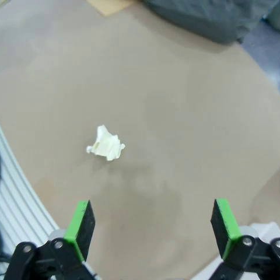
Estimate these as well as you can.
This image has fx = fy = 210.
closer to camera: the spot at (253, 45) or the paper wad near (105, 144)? The paper wad near (105, 144)
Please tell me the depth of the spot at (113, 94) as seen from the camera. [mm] 426 mm
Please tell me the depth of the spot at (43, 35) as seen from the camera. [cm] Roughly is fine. 46 cm
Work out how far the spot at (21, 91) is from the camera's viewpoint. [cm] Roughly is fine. 42 cm
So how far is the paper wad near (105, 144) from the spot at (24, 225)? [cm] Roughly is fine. 36 cm
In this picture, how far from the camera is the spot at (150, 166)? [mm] 398 mm
